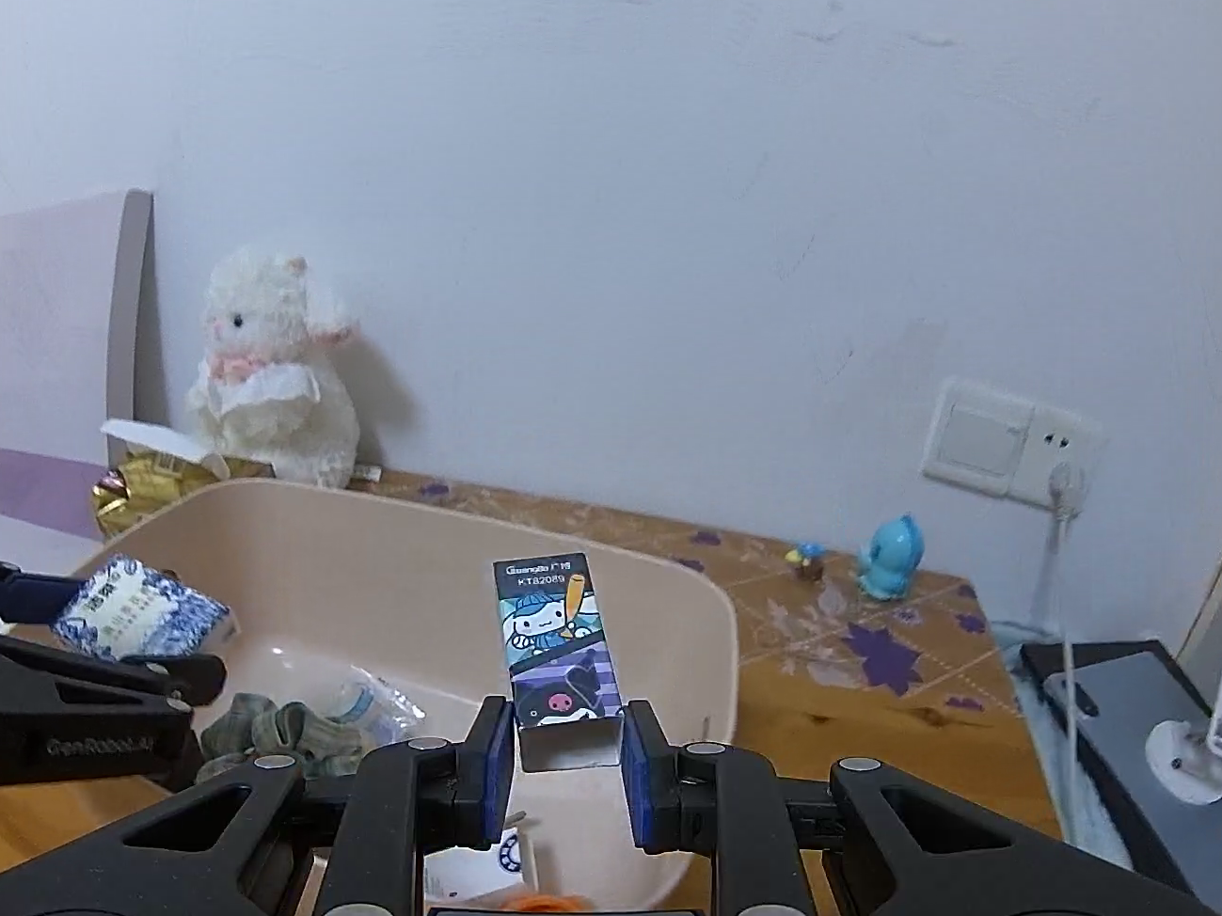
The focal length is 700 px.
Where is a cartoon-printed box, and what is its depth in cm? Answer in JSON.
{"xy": [561, 666], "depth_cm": 14.5}
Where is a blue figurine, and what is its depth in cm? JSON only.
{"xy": [884, 563], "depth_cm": 52.6}
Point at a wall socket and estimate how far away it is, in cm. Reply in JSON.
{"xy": [994, 441], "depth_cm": 52.3}
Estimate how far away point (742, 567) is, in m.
0.563
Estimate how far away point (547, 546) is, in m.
0.342
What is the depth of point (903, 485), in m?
0.567
